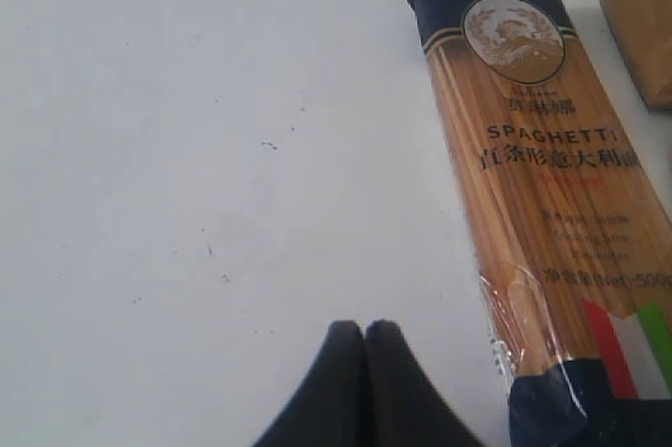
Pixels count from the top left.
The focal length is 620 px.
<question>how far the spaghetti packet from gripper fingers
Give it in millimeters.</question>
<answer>81 millimetres.</answer>
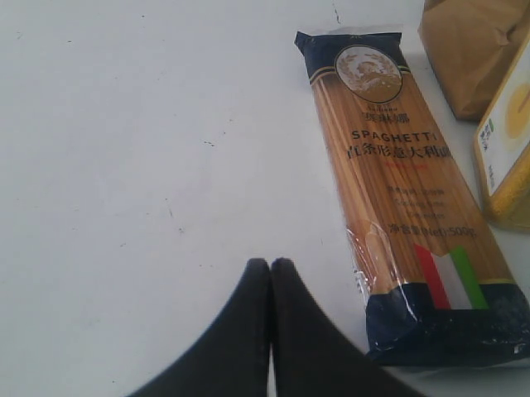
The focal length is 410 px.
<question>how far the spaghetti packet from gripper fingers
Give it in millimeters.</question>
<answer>81 millimetres.</answer>
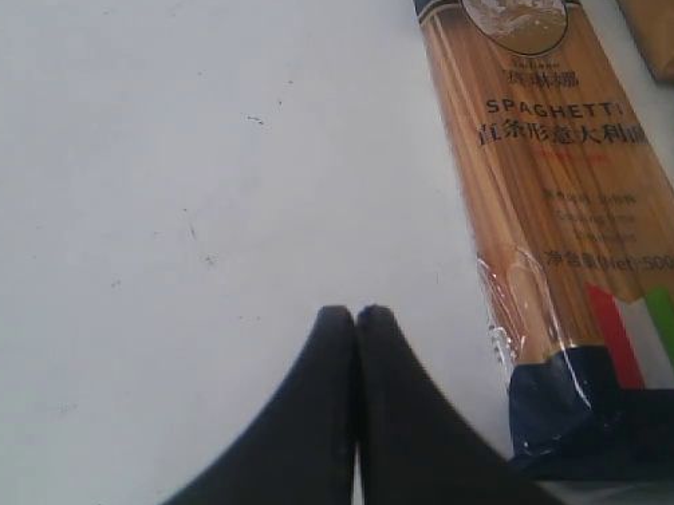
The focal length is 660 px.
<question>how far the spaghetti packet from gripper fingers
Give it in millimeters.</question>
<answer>81 millimetres.</answer>
